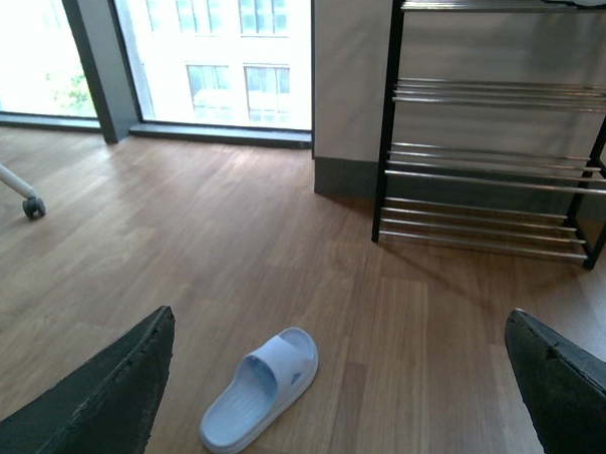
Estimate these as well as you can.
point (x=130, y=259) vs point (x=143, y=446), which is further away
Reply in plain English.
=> Of the pair point (x=130, y=259) and point (x=143, y=446), the one farther out is point (x=130, y=259).
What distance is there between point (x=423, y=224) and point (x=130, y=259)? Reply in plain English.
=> The 3D distance between point (x=423, y=224) and point (x=130, y=259) comes to 75.1 cm.
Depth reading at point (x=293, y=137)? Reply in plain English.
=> Along the camera's viewing axis, point (x=293, y=137) is 160.8 cm out.
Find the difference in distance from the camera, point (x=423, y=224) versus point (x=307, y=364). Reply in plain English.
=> The depth gap between point (x=307, y=364) and the farther point (x=423, y=224) is 40.6 cm.
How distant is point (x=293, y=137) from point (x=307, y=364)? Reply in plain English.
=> distance from point (x=307, y=364) to point (x=293, y=137) is roughly 111.2 cm
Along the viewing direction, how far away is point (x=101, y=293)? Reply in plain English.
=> Looking through the camera, point (x=101, y=293) is about 85.6 cm away.
